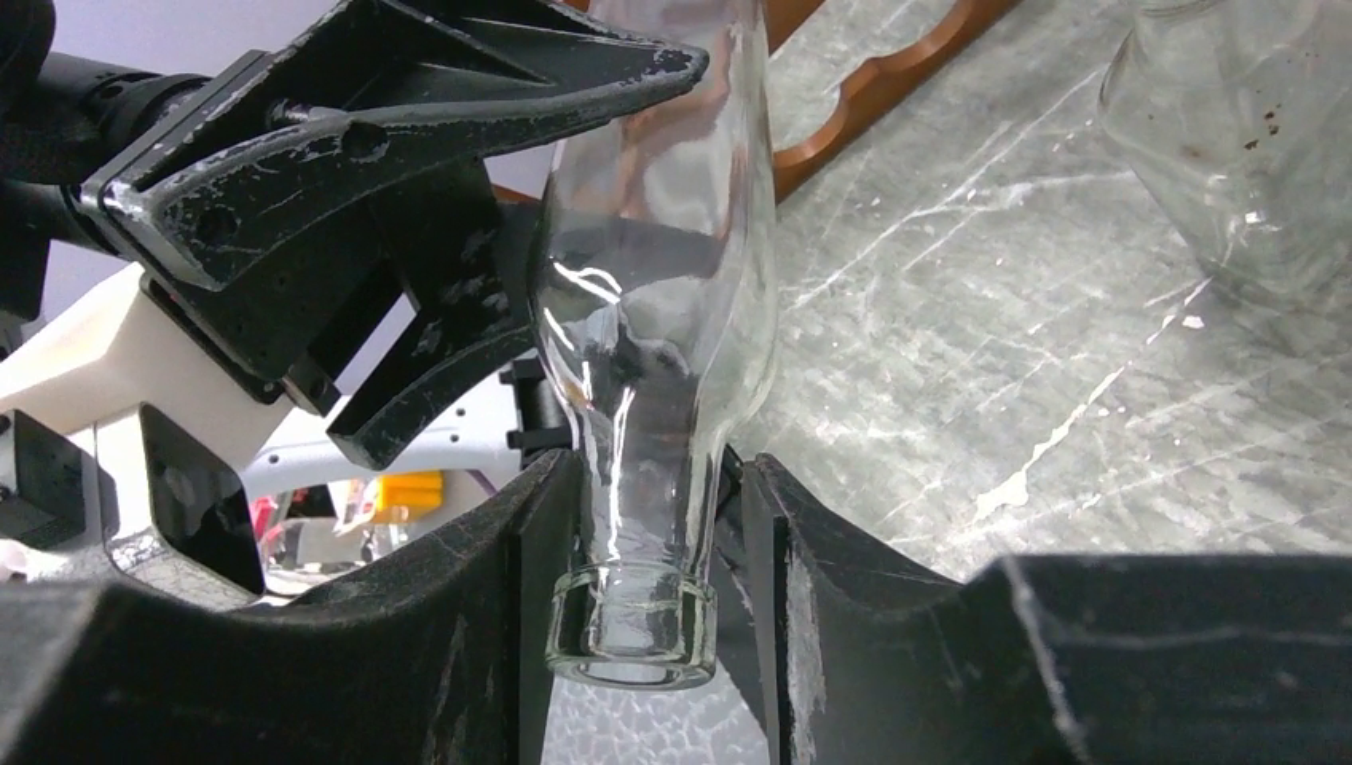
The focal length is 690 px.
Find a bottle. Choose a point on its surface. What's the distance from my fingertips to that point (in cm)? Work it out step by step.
Where the fingertips would meet: at (661, 466), depth ≈ 14.9 cm
Bottle: at (654, 266), depth ≈ 14.0 cm
Ahead = object depth - fingertip depth = 14.0 - 14.9 = -0.9 cm
Right of the fingertips ≈ -0.1 cm
Down from the fingertips ≈ -4.1 cm
Distance = sqrt(ahead^2 + right^2 + down^2) = sqrt((-0.9)^2 + (-0.1)^2 + (-4.1)^2) = 4.2 cm
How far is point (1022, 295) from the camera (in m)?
0.40
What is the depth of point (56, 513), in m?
0.13
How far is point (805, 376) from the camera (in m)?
0.50
